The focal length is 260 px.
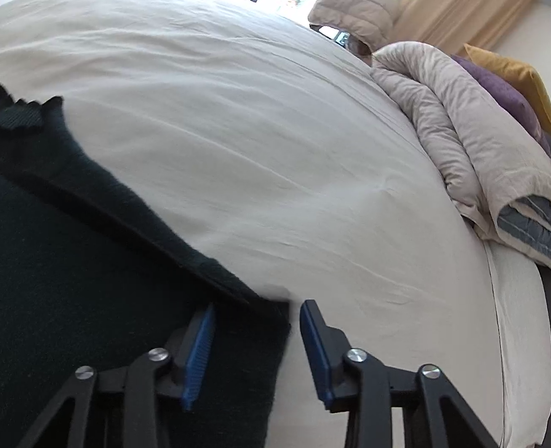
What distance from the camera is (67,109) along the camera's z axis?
144mm

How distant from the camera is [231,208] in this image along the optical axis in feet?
0.584

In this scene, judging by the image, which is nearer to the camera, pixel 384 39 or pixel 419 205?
pixel 419 205

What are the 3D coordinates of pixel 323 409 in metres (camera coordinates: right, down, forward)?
(0.032, 0.113, 0.128)

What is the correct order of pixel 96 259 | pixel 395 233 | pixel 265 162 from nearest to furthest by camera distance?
pixel 96 259 → pixel 265 162 → pixel 395 233

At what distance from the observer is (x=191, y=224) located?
0.153 m

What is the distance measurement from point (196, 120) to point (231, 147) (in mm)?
42

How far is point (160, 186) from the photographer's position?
0.156 metres

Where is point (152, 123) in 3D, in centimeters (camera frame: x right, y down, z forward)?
(-9.9, -8.4, 18.3)

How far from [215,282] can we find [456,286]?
36.7 centimetres

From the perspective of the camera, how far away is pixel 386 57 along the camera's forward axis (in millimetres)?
838

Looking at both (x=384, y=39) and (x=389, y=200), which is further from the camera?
(x=384, y=39)

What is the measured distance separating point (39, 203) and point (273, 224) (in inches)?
6.14

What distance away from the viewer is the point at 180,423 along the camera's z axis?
80 millimetres

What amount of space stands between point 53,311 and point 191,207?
0.106m

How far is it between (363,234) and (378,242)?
2.1 centimetres

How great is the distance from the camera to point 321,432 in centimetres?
11.9

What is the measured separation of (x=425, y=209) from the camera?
0.372 m

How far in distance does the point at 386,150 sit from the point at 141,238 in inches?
16.33

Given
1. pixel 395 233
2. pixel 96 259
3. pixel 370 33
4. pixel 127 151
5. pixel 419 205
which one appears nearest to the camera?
pixel 96 259

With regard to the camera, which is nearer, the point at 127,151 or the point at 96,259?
the point at 96,259

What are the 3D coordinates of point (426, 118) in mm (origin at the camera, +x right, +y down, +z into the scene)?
(466, -327, 646)

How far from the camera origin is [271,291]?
0.156 m
